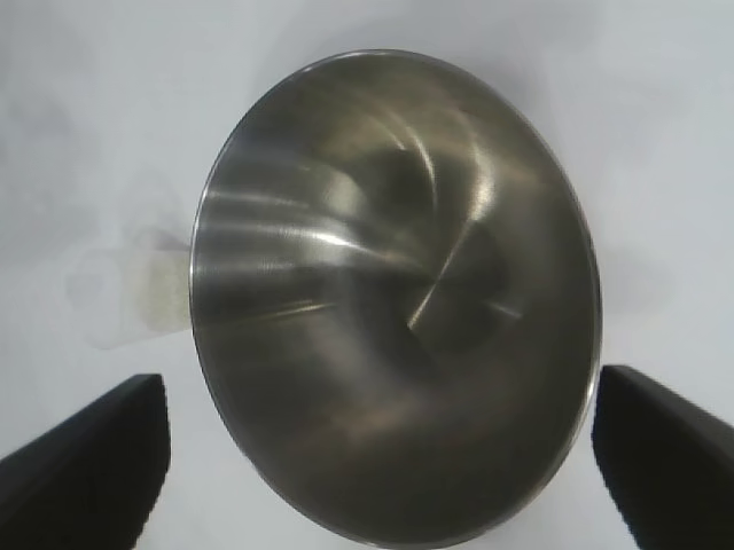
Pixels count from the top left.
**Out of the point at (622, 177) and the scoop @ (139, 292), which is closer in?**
The point at (622, 177), it seems.

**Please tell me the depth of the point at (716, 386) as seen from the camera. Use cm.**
Its depth is about 25.4 cm.

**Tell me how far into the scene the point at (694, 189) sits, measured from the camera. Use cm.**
About 25.9 cm from the camera.

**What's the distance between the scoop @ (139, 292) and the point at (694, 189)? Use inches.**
Best guess: 13.7 in.

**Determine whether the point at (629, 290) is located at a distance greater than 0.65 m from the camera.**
No.

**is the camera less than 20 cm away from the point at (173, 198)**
No.

